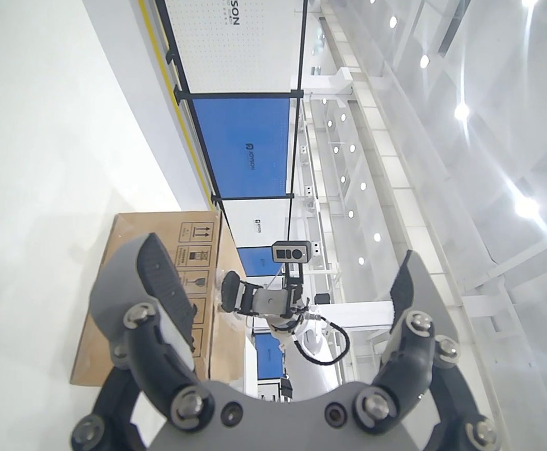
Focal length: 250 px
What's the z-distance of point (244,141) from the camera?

About 278.6 cm

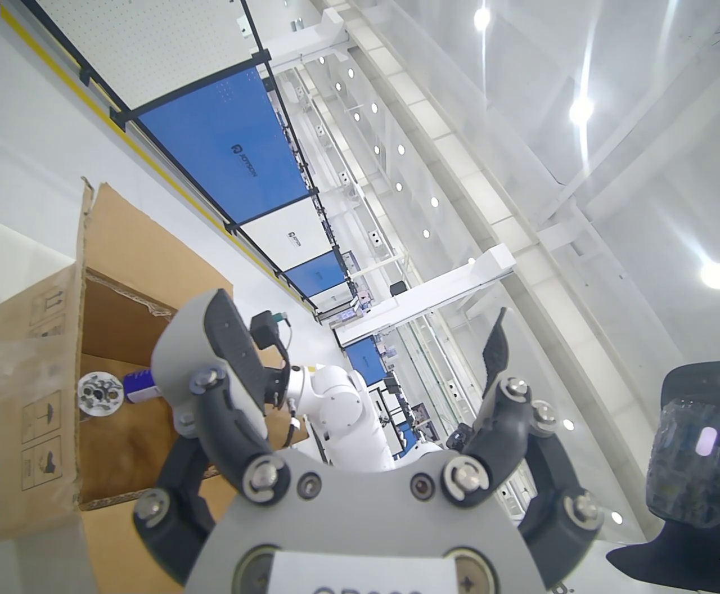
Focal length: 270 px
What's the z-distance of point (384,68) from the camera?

About 603.0 cm

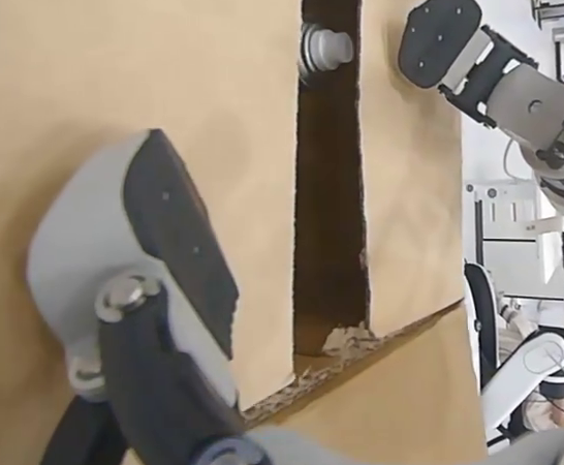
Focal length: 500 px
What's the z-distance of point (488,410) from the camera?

About 192.8 cm

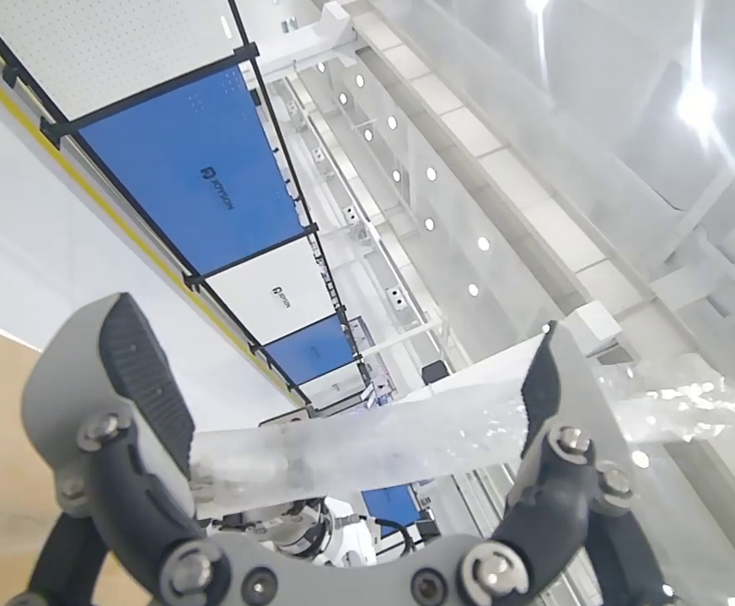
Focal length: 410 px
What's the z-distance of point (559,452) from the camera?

About 8.2 cm

